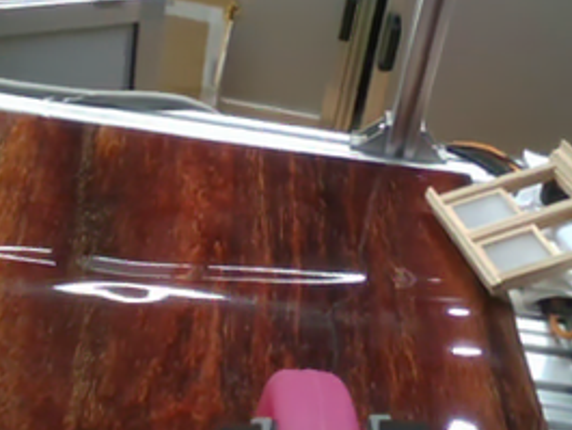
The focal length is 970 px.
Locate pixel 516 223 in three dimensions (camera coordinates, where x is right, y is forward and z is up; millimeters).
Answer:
(199, 831, -8)

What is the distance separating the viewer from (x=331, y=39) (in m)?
2.351

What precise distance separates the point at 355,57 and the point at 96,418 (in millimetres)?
1811

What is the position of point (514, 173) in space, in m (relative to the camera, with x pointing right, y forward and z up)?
(0.213, 0.896, 0.038)

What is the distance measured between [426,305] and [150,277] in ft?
0.712

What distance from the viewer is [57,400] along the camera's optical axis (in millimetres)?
637

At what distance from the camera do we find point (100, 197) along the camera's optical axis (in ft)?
2.709

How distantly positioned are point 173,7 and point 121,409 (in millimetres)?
1435

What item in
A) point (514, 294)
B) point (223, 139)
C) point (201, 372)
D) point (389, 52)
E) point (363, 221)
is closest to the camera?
point (201, 372)

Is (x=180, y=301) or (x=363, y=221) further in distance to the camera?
(x=363, y=221)

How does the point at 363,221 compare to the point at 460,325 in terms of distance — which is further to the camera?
the point at 363,221

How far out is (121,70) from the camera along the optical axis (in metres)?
1.376

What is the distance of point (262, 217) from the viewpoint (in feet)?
2.749

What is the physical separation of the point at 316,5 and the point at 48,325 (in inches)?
67.96

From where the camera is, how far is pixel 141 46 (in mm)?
1374

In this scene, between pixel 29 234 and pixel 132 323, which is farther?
pixel 29 234

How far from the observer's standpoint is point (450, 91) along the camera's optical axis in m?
2.351

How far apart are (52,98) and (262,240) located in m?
0.286

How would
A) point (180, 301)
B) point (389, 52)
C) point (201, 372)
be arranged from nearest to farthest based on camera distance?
point (201, 372) → point (180, 301) → point (389, 52)

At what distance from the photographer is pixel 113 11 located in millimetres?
1314

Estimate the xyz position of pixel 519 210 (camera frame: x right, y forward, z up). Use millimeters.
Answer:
(207, 857, 4)

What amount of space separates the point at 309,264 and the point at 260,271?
4.3 cm

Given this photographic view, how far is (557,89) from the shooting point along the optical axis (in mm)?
2352
